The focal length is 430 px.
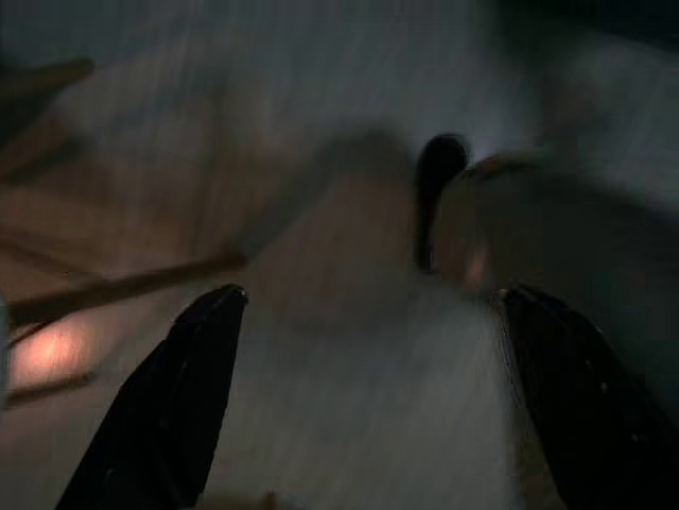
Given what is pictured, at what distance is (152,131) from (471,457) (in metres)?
0.670

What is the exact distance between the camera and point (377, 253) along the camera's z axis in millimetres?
610

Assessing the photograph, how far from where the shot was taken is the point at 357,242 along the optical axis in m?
0.609

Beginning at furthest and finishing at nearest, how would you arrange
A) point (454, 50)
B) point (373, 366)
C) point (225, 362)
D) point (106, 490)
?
1. point (373, 366)
2. point (454, 50)
3. point (225, 362)
4. point (106, 490)

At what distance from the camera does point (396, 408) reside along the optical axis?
646 mm

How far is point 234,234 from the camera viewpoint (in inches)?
24.31

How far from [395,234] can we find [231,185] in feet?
0.783

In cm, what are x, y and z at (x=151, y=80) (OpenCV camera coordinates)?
(-26.2, -23.7, 58.8)

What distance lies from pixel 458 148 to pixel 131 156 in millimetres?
456

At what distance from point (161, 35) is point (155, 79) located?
0.184ft

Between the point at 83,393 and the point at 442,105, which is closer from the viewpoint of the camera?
the point at 442,105

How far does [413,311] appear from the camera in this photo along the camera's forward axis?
0.620m

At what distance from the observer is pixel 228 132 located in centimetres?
59.5

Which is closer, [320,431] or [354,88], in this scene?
[354,88]

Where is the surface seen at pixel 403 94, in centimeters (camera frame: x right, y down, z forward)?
(8.1, -21.2, 57.5)

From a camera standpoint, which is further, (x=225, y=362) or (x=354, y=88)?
(x=354, y=88)

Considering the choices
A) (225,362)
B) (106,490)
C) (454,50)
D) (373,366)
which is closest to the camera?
(106,490)

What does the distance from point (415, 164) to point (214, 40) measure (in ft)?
1.028

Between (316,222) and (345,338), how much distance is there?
6.80 inches

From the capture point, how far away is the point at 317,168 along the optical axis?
597 millimetres

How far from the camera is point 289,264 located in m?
0.618

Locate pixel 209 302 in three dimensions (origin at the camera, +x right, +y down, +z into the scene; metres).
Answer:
(-0.029, 0.010, 0.094)

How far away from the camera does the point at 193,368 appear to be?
79 millimetres
